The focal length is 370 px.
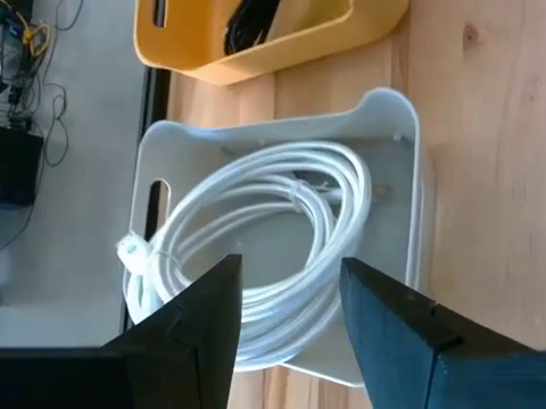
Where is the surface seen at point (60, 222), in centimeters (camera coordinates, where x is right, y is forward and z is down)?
(-137.7, 232.2, 11.4)

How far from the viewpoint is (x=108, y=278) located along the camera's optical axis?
1.96 metres

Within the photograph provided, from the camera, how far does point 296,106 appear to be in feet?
0.98

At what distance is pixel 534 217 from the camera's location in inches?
8.06

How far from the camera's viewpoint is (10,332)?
2.46m

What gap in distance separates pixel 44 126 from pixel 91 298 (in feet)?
4.71

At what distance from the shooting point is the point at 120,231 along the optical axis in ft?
6.46

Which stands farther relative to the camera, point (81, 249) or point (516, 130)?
point (81, 249)

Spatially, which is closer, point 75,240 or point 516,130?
point 516,130

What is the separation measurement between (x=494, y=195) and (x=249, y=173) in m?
0.16

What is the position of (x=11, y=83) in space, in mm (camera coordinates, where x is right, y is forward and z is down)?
(-2173, 2962, -1008)

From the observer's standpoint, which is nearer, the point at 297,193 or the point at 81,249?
the point at 297,193

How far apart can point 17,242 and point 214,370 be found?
10.402 ft

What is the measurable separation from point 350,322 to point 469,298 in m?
0.15

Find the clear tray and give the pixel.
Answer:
[397, 125]

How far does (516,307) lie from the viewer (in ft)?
0.67

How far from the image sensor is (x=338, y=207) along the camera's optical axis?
0.819 feet

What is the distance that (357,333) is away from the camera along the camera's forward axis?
9.2 cm
